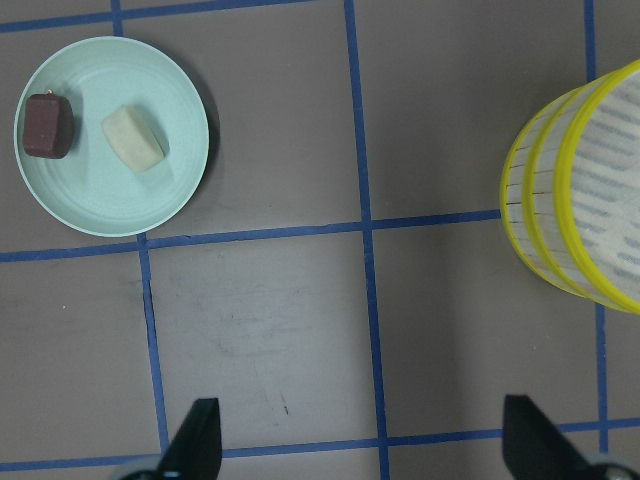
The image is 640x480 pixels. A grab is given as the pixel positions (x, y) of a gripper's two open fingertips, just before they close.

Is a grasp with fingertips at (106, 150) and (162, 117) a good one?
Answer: Yes

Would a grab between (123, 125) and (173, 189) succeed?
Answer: No

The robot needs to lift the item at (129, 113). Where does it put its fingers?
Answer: [[111, 106], [164, 175]]

